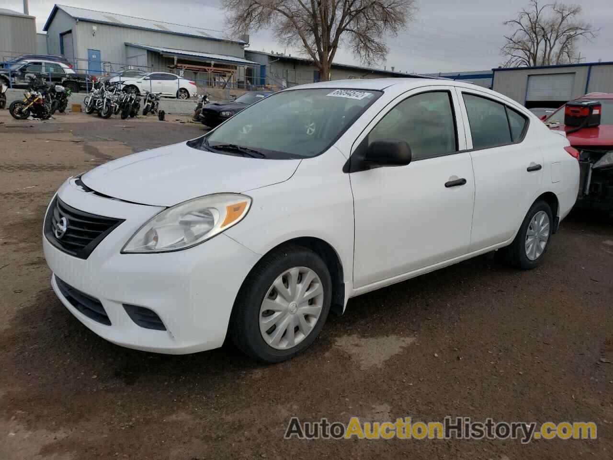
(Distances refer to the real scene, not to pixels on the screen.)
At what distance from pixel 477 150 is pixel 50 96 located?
1861 centimetres

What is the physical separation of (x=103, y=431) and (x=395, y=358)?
1689 millimetres

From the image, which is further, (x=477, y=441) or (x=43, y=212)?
(x=43, y=212)

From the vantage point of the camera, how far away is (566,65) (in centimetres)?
3219

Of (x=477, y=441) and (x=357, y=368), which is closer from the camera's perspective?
(x=477, y=441)

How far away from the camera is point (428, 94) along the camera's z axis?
388 centimetres

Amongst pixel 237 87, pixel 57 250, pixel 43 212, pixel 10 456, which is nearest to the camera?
pixel 10 456

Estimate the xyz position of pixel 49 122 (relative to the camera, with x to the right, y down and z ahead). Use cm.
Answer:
(-833, -347, 1730)

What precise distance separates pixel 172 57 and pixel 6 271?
135ft

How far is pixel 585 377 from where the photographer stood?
3.12 m

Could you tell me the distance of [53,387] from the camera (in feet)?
9.18

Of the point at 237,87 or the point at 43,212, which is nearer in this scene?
the point at 43,212

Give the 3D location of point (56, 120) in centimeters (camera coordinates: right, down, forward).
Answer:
(-847, -369, 1805)

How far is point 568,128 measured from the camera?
22.9ft

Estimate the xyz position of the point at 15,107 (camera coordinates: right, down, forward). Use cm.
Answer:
(-935, -393, 1714)

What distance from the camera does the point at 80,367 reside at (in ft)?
9.84

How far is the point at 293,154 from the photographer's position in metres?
3.32

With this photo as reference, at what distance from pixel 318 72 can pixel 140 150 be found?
124ft

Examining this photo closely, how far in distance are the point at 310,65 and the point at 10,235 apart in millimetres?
50143

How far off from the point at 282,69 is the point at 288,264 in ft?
166

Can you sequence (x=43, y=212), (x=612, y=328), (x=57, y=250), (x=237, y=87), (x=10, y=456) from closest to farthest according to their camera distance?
(x=10, y=456) → (x=57, y=250) → (x=612, y=328) → (x=43, y=212) → (x=237, y=87)

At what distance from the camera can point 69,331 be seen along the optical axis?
3396 millimetres

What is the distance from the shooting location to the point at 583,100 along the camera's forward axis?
7414mm
